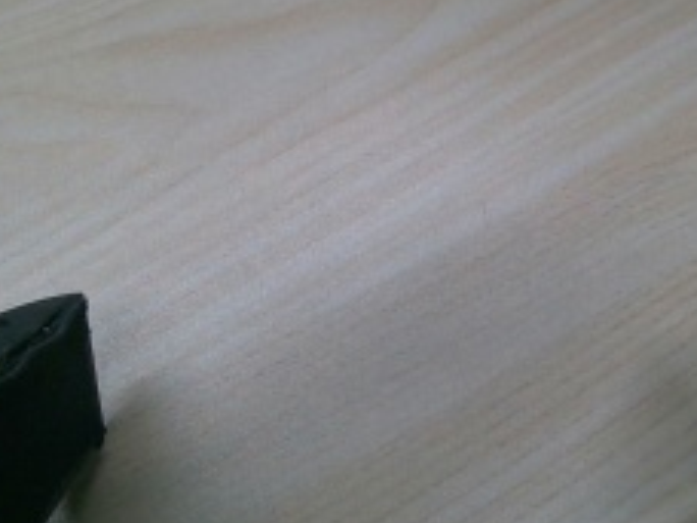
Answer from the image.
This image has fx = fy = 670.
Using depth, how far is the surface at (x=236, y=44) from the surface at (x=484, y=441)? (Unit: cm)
Looks like 9.0 centimeters.
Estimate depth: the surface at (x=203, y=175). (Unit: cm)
About 12.0 centimeters from the camera.
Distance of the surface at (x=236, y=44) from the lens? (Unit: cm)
It's about 13.5 centimeters away.
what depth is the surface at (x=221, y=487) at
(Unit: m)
It's 0.095 meters away.
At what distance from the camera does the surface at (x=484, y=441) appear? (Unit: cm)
The surface at (x=484, y=441) sits about 9.8 centimeters away.
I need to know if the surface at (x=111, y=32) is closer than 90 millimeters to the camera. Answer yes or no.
No.
